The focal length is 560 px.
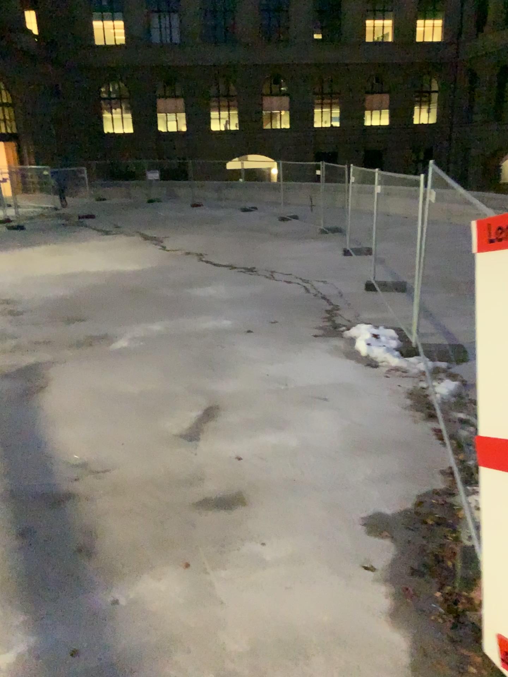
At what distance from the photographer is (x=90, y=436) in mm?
4879

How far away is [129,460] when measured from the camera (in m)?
4.49

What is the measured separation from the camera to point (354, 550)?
3488mm

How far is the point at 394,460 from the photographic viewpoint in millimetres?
4402

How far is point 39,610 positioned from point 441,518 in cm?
253

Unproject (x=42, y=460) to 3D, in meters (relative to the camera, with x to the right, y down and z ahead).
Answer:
(-1.69, 1.03, 4.52)

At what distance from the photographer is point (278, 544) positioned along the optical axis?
11.7ft

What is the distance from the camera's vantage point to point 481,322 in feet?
8.65

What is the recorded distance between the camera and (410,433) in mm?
4766

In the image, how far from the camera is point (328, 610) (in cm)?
305

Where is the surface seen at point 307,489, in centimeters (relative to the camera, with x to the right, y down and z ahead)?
(39, 115, 409)

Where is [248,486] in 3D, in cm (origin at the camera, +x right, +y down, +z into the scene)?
(-3, 114, 414)

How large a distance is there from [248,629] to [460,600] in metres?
1.16

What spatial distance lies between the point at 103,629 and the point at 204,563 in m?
0.69

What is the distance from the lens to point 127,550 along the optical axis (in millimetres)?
3535

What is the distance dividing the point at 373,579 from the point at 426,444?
1.62 metres
